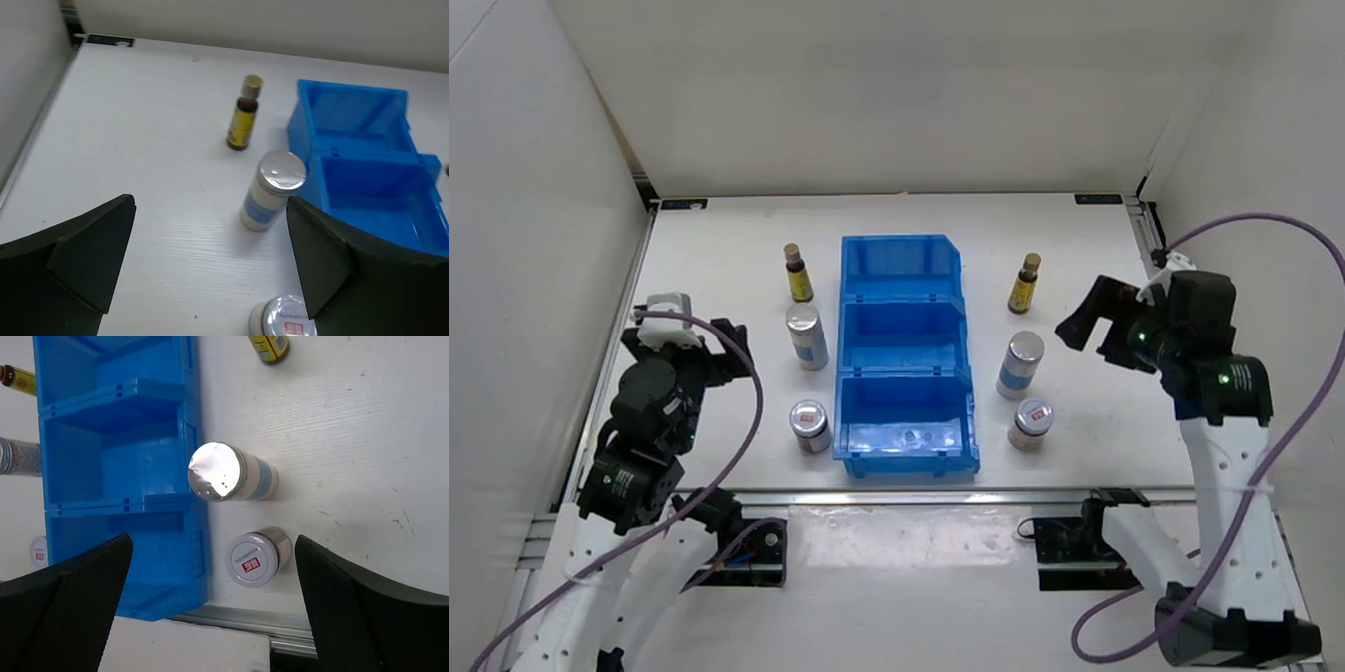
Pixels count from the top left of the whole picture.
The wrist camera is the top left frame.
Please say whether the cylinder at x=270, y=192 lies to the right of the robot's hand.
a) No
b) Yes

b)

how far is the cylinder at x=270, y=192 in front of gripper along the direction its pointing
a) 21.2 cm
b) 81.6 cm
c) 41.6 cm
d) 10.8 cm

d)

